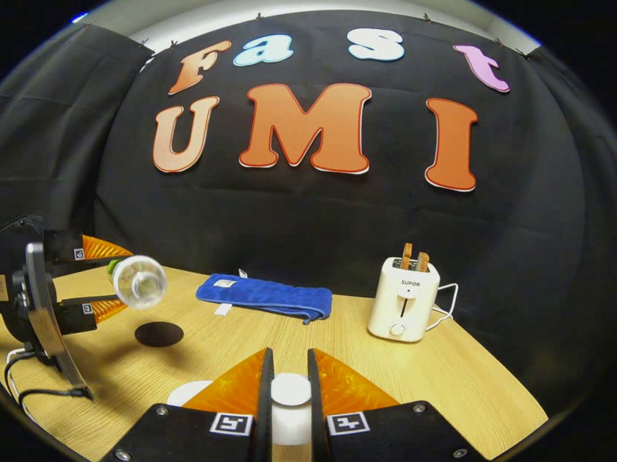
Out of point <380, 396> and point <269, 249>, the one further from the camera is point <269, 249>.
